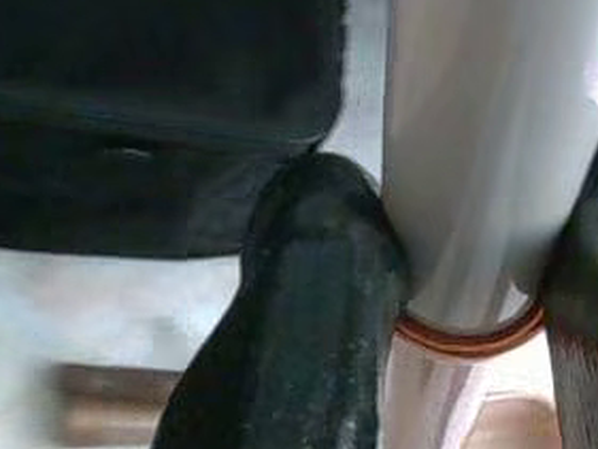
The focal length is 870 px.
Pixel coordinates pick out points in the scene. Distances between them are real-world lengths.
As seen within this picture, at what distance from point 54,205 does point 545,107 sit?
2.628 feet

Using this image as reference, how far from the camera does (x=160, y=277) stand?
920 millimetres

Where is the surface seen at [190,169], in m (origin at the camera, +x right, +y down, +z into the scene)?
(-0.094, -0.050, 0.779)

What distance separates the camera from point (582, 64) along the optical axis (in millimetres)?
69

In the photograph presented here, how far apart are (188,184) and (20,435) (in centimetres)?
26.7

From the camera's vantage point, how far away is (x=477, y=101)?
72 millimetres

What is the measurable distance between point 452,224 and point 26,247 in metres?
0.861

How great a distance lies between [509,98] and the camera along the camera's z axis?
7.1 centimetres

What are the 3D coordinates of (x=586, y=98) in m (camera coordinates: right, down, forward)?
(0.025, -0.011, 0.073)

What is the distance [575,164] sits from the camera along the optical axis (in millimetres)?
81

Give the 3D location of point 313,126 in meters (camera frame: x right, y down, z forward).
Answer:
(0.013, -0.085, 0.750)

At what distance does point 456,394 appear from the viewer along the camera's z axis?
115 millimetres

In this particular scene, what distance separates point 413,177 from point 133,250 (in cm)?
83.8

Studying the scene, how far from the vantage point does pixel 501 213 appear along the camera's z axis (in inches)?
3.26

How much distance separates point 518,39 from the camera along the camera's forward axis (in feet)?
0.217

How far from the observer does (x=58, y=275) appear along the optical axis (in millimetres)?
900
